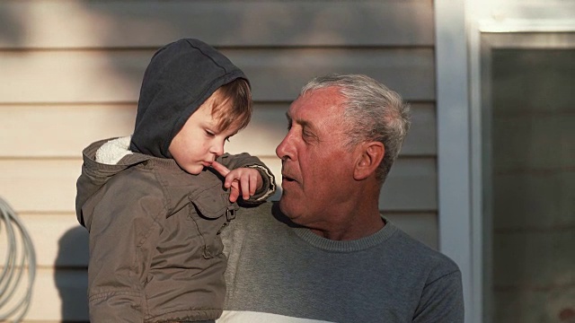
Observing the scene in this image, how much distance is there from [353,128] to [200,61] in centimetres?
47

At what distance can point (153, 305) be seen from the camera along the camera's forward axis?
2.41m

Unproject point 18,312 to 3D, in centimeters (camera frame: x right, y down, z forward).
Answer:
(-95, 53, 349)

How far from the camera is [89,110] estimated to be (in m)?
3.46

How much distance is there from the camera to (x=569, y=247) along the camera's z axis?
3.49 m

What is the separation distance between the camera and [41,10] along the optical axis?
136 inches

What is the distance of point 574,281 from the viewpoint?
349 cm

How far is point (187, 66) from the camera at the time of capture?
250 cm

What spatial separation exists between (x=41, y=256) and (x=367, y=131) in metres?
1.39

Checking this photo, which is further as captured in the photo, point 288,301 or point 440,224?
point 440,224

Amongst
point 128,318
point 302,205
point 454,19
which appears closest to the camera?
point 128,318

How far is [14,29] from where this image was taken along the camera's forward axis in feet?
11.4

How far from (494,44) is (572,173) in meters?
0.53

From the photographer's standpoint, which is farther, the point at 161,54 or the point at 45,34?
the point at 45,34

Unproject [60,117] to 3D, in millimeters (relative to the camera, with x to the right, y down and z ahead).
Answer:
(-791, -155, 3461)

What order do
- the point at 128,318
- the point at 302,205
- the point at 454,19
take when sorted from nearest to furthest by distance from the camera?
the point at 128,318, the point at 302,205, the point at 454,19

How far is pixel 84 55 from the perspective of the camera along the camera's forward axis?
3.46 meters

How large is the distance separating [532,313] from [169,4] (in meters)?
1.67

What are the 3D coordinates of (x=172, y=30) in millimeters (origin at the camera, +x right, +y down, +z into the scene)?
(-397, -453, 3439)

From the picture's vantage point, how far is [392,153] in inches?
110

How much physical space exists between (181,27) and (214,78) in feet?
3.33

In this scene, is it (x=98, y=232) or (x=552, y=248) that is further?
(x=552, y=248)

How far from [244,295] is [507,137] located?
1271mm
